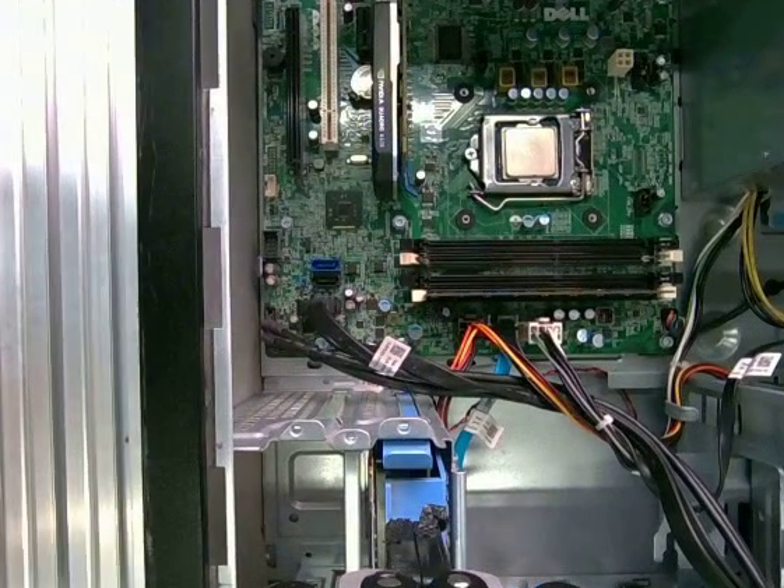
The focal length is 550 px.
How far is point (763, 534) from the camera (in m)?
0.317
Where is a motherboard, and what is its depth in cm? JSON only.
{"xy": [468, 138], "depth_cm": 32.5}
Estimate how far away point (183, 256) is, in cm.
16.8
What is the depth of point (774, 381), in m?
0.254
